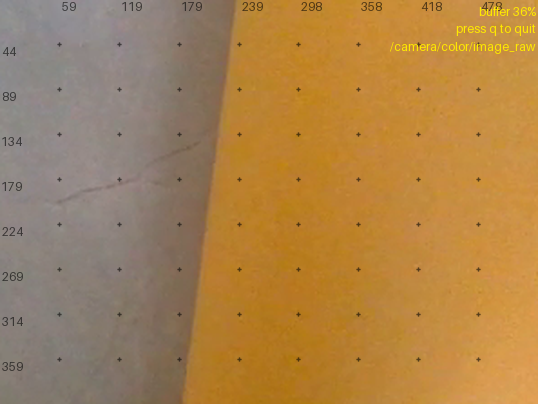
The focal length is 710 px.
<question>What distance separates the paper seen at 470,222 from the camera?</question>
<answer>Maybe 9.4 cm.</answer>
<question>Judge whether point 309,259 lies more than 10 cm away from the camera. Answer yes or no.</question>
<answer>No.</answer>
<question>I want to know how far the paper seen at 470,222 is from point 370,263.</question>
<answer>Straight line: 1.5 cm.</answer>
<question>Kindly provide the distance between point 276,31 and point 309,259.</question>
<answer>Best guess: 2.6 cm.</answer>
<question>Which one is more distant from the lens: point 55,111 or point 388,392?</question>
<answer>Point 388,392 is deeper.</answer>
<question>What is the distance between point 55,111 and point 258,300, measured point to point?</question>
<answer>Around 3.1 cm.</answer>
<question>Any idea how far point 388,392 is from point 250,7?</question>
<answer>roughly 5.1 cm</answer>
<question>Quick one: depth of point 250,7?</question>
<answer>Roughly 7.8 cm from the viewpoint.</answer>
